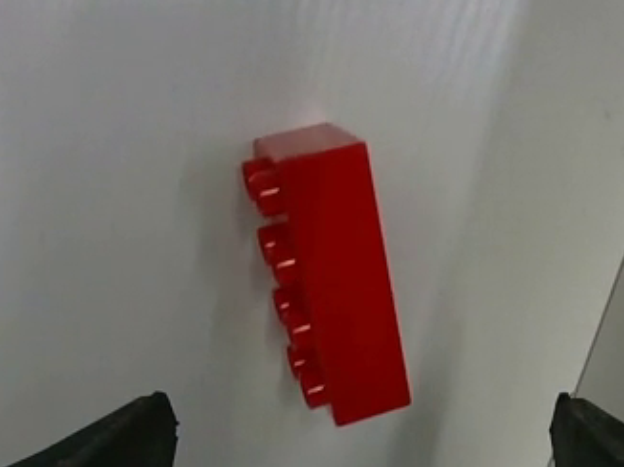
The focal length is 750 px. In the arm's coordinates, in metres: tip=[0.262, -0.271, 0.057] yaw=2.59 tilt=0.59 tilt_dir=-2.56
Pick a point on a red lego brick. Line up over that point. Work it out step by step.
Red lego brick: at (307, 177)
Going straight down, the gripper lands at: (336, 371)
Gap right in the image ≈ -0.005 m
Gap up in the image ≈ 0.045 m
Image right, in the arm's axes = (cos(yaw), sin(yaw)) = (cos(2.59), sin(2.59)) = (-0.852, 0.524)
Image up, in the arm's axes = (-sin(yaw), cos(yaw)) = (-0.524, -0.852)
Move = gap right × image right + gap up × image up = -0.005 × (-0.852, 0.524) + 0.045 × (-0.524, -0.852) = (-0.019, -0.041) m
Target = tip + move = (0.262, -0.271) + (-0.019, -0.041) = (0.243, -0.312) m
Length of the move = √((-0.019)² + (-0.041)²) = 0.045 m
Lined up before the move (within 0.02 m)? 0.045 ≥ 0.02, so no
